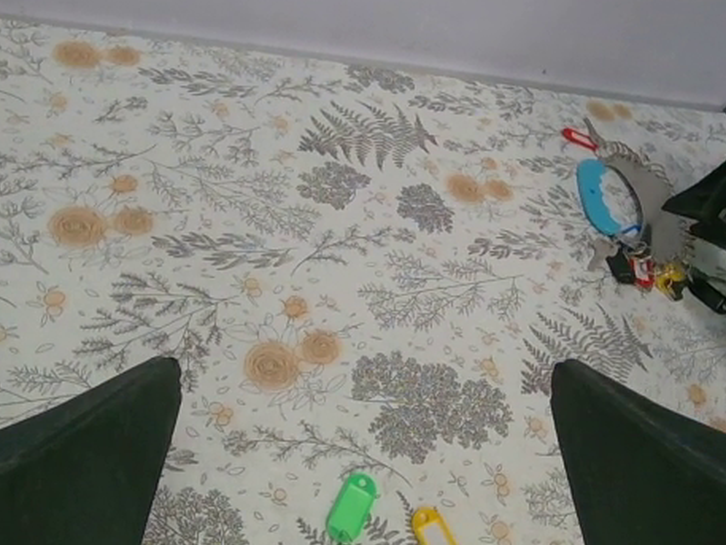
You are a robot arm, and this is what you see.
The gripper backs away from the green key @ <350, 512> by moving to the right.
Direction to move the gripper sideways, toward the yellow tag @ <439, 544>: right.
